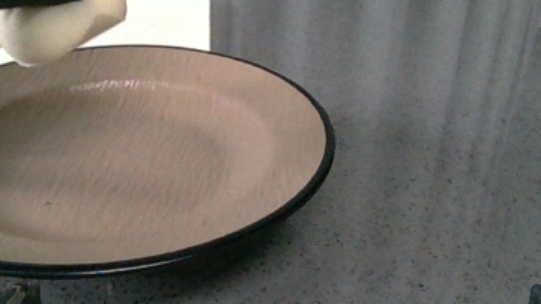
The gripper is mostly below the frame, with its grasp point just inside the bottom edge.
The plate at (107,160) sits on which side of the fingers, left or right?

In this image, the plate at (107,160) sits on the gripper's left.

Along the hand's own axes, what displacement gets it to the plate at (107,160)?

In the end effector's own frame, reaching the plate at (107,160) takes a move of 0.073 metres left, 0.094 metres down and 0.215 metres forward.

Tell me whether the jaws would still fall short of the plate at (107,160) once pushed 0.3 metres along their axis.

Nope.

